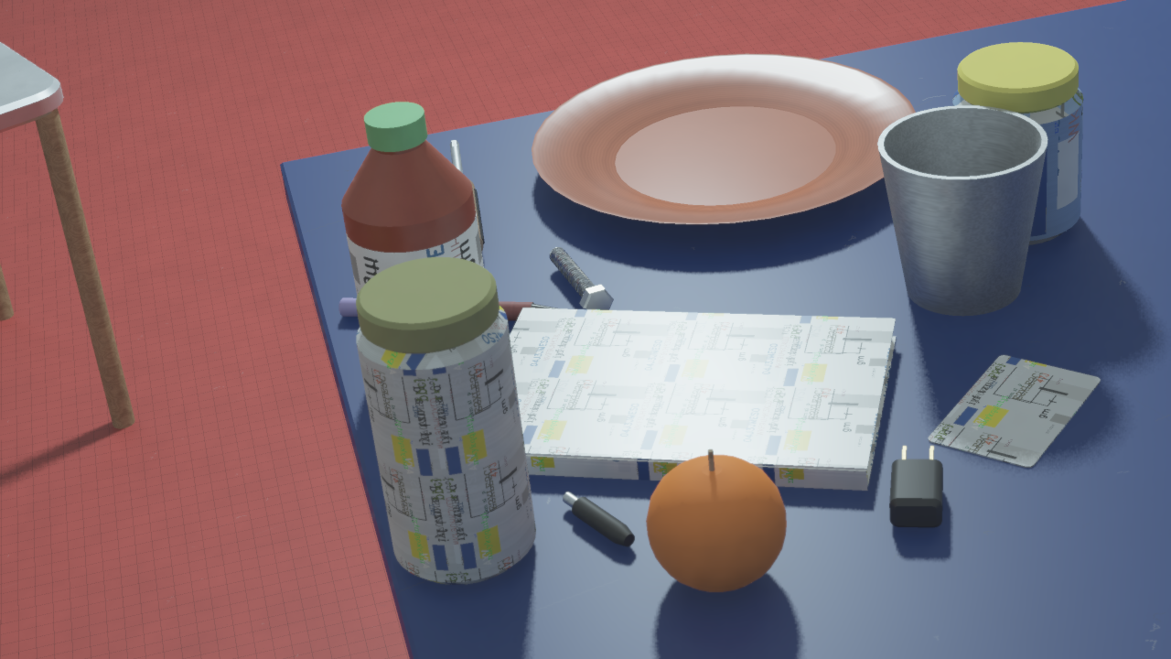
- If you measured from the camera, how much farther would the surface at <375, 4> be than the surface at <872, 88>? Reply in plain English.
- The distance from the camera to the surface at <375, 4> exceeds that to the surface at <872, 88> by 247.0 cm.
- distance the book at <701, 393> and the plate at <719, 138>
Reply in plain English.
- The Euclidean distance from the book at <701, 393> to the plate at <719, 138> measures 30.5 cm.
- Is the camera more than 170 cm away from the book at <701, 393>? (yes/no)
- No.
